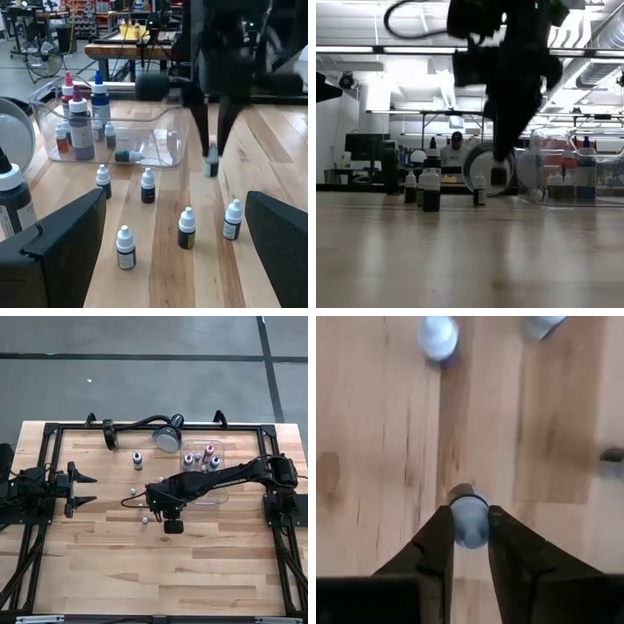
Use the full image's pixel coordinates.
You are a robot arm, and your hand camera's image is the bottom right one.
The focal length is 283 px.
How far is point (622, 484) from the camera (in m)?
0.16
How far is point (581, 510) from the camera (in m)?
0.16
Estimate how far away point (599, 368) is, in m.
0.15
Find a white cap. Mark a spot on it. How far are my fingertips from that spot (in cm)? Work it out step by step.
Where the fingertips would meet: pixel (473, 517), depth ≈ 10.9 cm
White cap: pixel (468, 510), depth ≈ 11.0 cm
Forward = object depth − fingertip depth = 11.0 − 10.9 = 0.1 cm
Right of the fingertips ≈ -0.2 cm
Down from the fingertips ≈ -0.3 cm
Straight-line distance = √(forward² + right² + down²) = √(0.1² + (-0.2)² + (-0.3)²) = 0.4 cm
